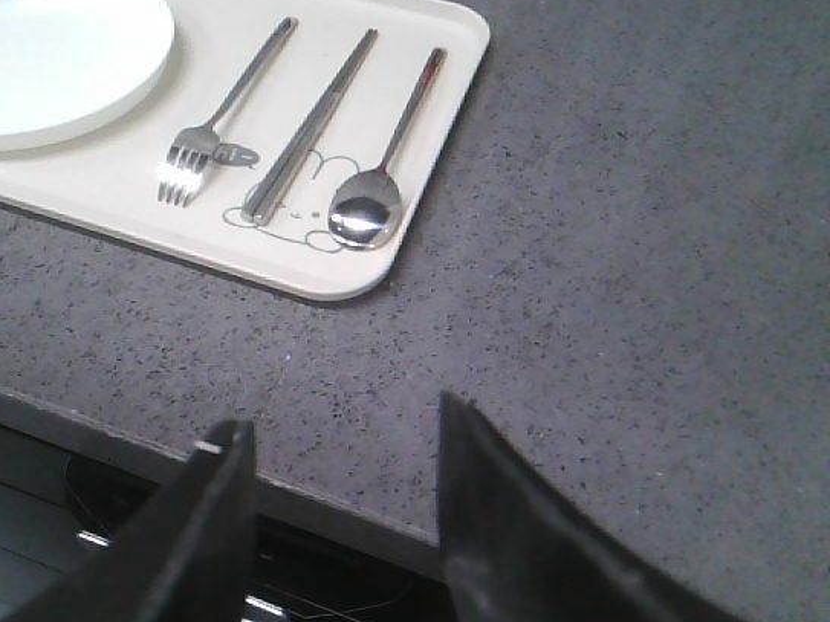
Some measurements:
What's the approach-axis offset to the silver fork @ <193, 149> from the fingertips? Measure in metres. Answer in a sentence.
The approach depth from the fingertips to the silver fork @ <193, 149> is about 0.317 metres.
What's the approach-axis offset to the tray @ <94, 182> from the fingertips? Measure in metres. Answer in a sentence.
The approach depth from the fingertips to the tray @ <94, 182> is about 0.306 metres.
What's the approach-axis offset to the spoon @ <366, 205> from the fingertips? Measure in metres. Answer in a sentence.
The approach depth from the fingertips to the spoon @ <366, 205> is about 0.288 metres.
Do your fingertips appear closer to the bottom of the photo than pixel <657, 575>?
No.
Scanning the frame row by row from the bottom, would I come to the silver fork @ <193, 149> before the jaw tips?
No.
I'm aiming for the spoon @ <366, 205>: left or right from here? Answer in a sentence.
The spoon @ <366, 205> lies to the gripper's right.
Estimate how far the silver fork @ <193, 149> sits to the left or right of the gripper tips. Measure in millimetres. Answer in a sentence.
The left/right displacement of the silver fork @ <193, 149> relative to the tool tip is 85 millimetres to the left.
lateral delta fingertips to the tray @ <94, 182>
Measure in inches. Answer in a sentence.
Lining my fingers up with the tray @ <94, 182> takes a sideways move of 5.5 inches to the left.
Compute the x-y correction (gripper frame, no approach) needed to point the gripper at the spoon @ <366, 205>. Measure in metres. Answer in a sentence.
The sideways and vertical offset from the gripper's axis to the spoon @ <366, 205> is 0.011 metres to the right and 0.040 metres down.
